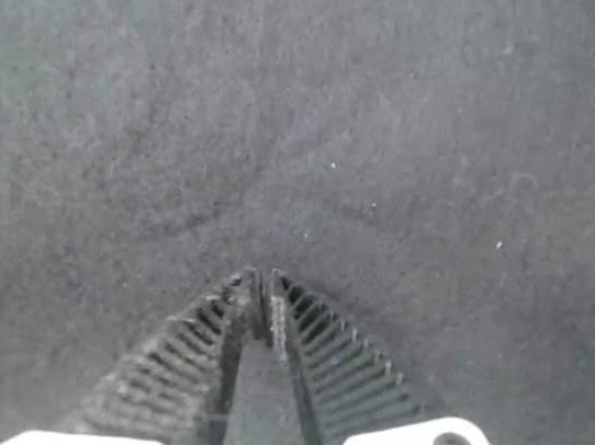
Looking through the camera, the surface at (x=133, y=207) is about 12.5 centimeters away.
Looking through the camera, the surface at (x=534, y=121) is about 12.7 centimeters away.
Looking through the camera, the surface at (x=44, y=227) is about 12.6 centimeters away.
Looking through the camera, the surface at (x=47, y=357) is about 13.1 centimeters away.
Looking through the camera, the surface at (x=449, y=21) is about 12.2 centimeters away.
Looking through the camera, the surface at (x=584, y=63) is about 12.5 centimeters away.
